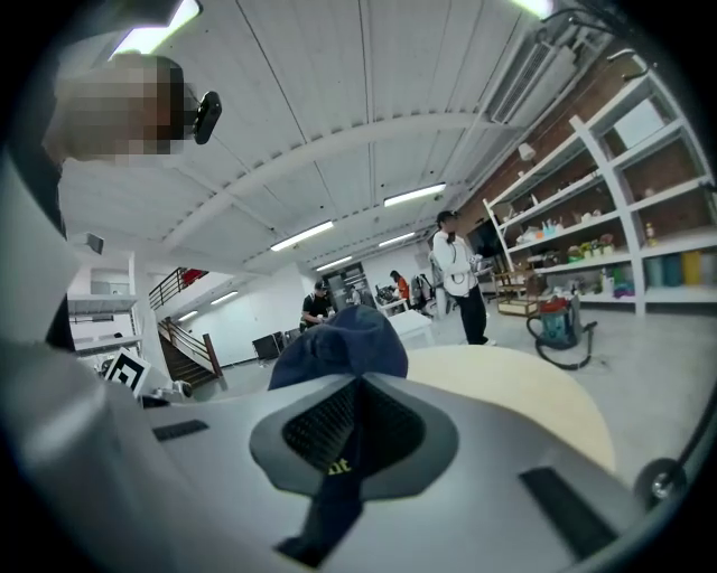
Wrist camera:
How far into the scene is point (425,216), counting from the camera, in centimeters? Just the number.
470.3

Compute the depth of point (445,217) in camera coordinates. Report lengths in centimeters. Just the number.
159.1

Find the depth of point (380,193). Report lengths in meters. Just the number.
3.095

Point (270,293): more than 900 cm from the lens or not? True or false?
False.

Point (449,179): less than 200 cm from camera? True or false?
False.

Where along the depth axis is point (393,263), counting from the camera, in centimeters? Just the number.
488.9

